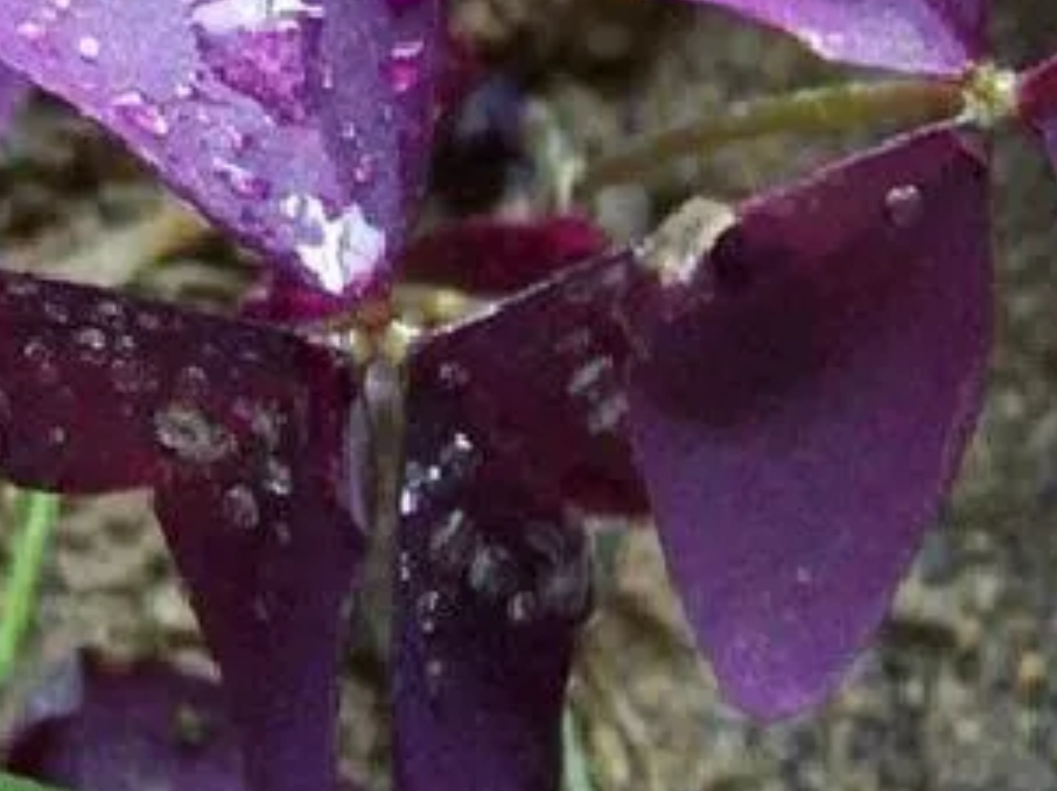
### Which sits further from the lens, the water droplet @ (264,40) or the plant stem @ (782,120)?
The plant stem

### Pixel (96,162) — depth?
30.7 centimeters

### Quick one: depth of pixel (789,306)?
21.9 centimeters

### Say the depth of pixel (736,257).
21.8 centimeters

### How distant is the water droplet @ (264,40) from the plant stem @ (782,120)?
4.4 centimeters

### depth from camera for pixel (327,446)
22.0 centimeters

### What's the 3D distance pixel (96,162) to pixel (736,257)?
9.4 centimeters

